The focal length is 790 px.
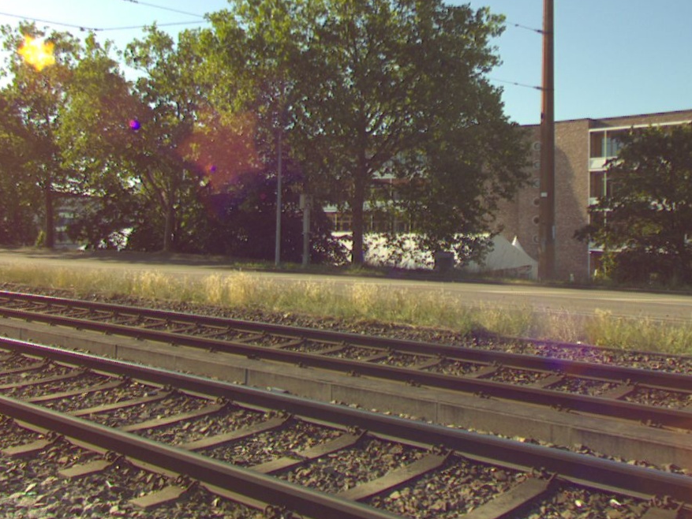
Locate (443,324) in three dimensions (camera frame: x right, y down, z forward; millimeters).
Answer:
(1265, 819, 10571)

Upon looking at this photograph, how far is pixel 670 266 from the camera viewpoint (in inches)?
1259

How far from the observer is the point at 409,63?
3303 centimetres

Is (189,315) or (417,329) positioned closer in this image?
(417,329)

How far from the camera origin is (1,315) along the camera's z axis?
11.7 m

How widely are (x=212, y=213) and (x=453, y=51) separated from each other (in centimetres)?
1605

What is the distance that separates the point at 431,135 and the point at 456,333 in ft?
71.6

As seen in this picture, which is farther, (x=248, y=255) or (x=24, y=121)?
(x=24, y=121)

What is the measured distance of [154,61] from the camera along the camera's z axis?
3997 cm

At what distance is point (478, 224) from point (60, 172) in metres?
23.8

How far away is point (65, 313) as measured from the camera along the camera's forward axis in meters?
12.9

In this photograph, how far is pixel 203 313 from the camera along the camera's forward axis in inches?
506

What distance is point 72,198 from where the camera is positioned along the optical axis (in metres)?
52.2

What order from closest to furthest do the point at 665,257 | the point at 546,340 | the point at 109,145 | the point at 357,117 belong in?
1. the point at 546,340
2. the point at 357,117
3. the point at 665,257
4. the point at 109,145

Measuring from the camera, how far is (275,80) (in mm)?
32763

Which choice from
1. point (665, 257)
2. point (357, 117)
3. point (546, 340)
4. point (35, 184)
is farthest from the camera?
point (35, 184)

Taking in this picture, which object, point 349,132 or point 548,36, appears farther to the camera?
point 349,132

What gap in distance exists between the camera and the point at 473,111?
3272 cm

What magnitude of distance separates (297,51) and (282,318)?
22097 millimetres

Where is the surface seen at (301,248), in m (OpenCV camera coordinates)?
(-2.26, -0.53, 38.77)

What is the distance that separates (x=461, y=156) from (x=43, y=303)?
835 inches

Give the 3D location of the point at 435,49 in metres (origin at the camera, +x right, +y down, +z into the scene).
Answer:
(3.43, -7.96, 30.55)

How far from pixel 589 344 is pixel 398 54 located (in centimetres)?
2433
